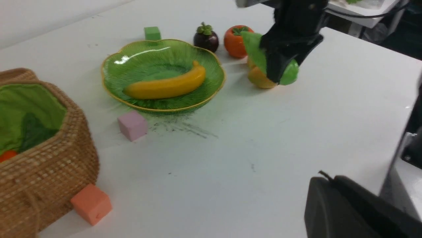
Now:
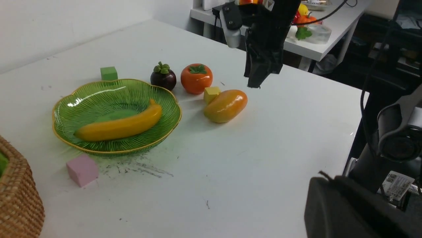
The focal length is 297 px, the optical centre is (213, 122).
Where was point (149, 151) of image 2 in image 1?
[194, 112]
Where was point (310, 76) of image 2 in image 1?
[362, 44]
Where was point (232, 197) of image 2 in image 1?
[277, 161]
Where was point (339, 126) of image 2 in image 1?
[391, 97]
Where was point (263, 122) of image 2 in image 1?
[310, 89]
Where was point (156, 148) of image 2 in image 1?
[200, 109]
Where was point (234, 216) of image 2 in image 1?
[279, 180]
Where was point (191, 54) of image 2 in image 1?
[234, 16]
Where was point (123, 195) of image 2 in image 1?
[170, 152]
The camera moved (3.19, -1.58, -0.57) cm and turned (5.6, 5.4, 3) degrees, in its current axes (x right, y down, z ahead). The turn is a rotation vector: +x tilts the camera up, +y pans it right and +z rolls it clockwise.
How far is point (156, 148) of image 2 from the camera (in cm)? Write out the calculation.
In image 1: (200, 109)
Lens distortion: small
Without the rotation = (200, 109) rotated by (-5.6, -5.4, -3) degrees = (172, 140)
Parallax in x = 172 - 156 = 16 px
Pixels from centre = 172 - 213 = -41 px
Depth = (focal length * move right - pixels from centre * move ahead) / parallax = (297 * 3.19 - (-41) * (-0.57)) / 16 = (947.43 - 23.37) / 16 = 924.06 / 16 = 57.8 cm
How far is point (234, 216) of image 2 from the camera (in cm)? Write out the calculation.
In image 1: (279, 180)
Lens distortion: small
Without the rotation = (279, 180) rotated by (-5.6, -5.4, -3) degrees = (255, 207)
Parallax in x = 255 - 234 = 21 px
Pixels from centre = 255 - 213 = 42 px
Depth = (focal length * move right - pixels from centre * move ahead) / parallax = (297 * 3.19 - 42 * (-0.57)) / 21 = (947.43 - (-23.94)) / 21 = 971.37 / 21 = 46.3 cm
